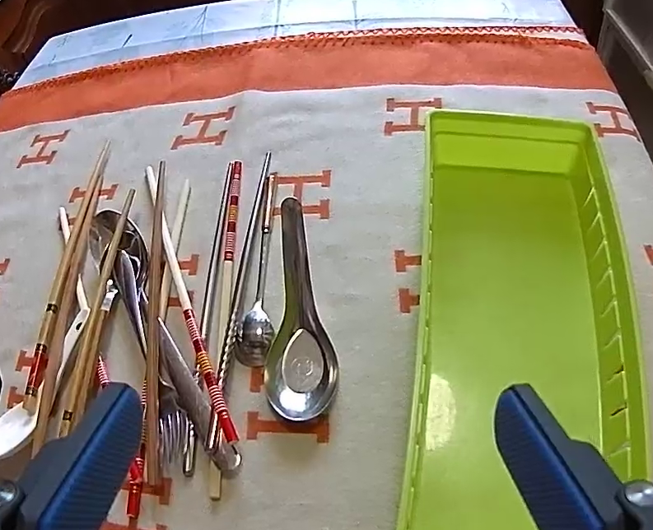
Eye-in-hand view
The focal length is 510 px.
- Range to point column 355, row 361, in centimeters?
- 28.1 centimeters or so.
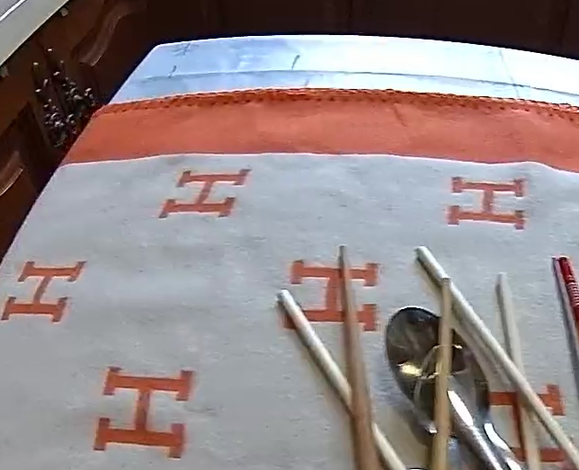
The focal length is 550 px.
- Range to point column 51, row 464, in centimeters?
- 23.1 centimeters or so.
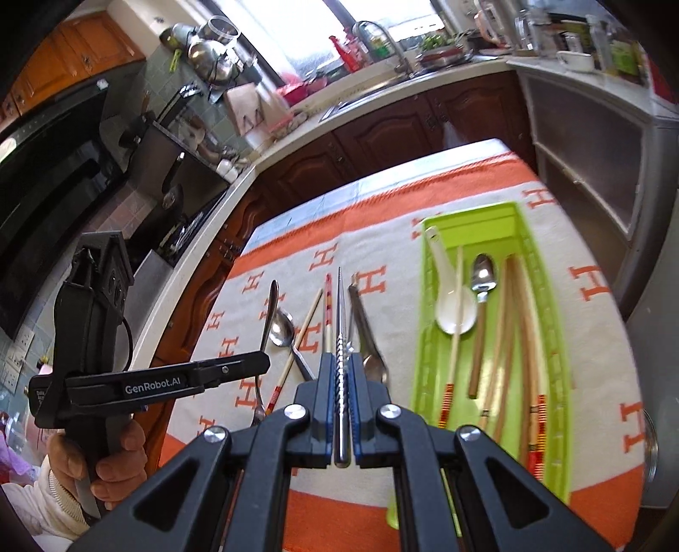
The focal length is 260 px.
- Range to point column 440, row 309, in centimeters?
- 24.2 centimeters or so.
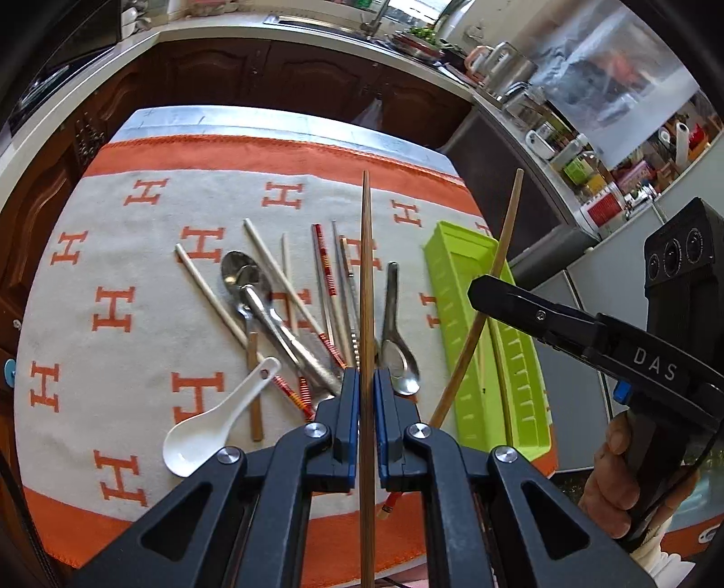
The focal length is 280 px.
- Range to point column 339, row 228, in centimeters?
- 31.6 centimeters or so.
